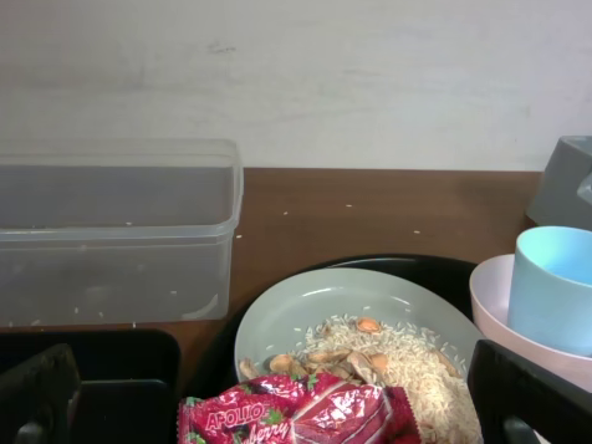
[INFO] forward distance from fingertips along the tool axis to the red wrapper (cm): 10
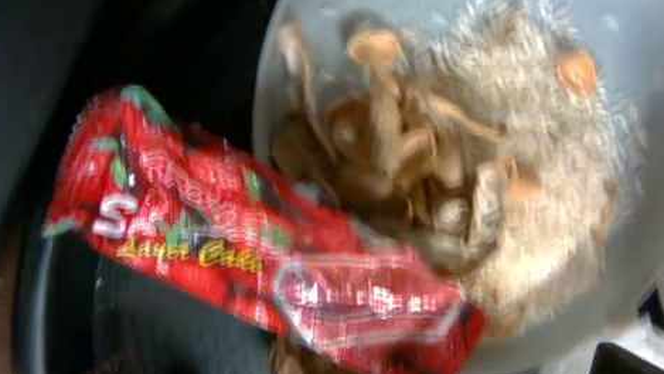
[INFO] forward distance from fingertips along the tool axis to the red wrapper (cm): 2
